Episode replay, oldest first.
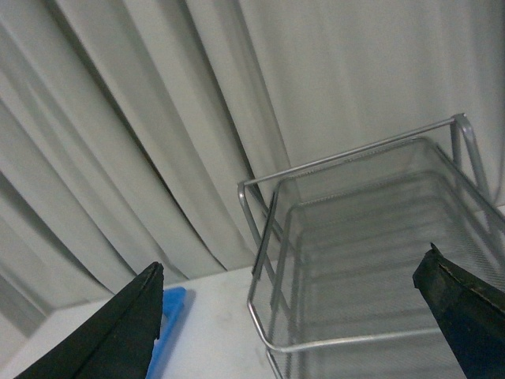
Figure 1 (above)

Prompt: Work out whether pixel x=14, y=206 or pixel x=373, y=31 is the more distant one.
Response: pixel x=14, y=206

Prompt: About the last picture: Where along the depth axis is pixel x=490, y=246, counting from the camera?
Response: approximately 13.0 inches

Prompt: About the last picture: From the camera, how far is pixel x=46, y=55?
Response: approximately 19.5 inches

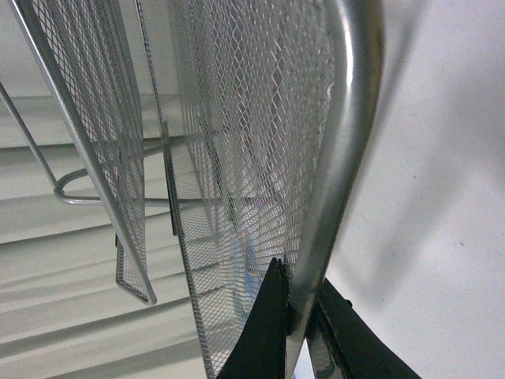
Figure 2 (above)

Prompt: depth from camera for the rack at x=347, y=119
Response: approximately 2.3 inches

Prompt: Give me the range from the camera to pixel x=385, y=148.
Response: approximately 6.9 inches

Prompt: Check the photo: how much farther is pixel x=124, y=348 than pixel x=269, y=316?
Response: approximately 30.2 inches

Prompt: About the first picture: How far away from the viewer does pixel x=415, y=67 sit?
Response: approximately 17.4 inches

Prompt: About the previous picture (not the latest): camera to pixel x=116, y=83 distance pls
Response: approximately 19.9 inches

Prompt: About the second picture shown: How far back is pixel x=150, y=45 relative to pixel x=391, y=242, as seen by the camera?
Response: approximately 7.1 inches

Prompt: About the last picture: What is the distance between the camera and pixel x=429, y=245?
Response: approximately 6.2 inches

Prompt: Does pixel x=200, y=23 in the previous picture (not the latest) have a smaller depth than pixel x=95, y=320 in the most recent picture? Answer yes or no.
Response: yes

